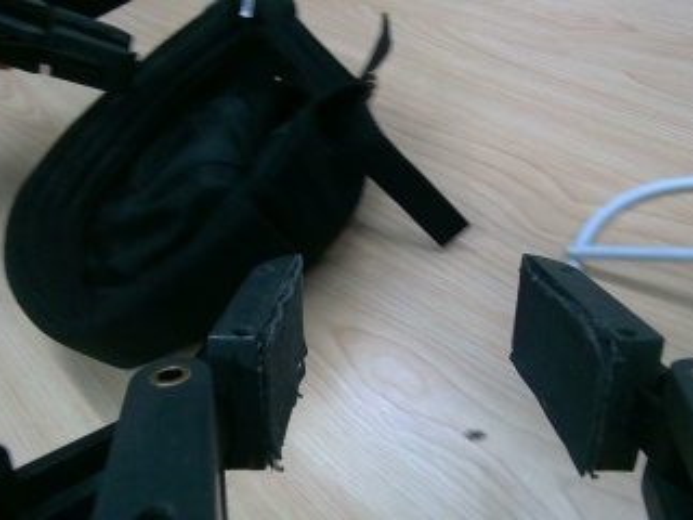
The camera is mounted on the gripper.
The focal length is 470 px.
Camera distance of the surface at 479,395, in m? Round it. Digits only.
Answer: 0.17
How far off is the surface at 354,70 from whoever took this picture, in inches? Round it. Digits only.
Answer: 12
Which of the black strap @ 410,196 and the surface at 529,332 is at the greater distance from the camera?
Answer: black strap @ 410,196
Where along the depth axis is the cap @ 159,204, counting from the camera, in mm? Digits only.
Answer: 221
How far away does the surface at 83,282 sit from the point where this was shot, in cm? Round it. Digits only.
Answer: 21
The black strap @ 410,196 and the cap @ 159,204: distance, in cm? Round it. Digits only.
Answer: 12
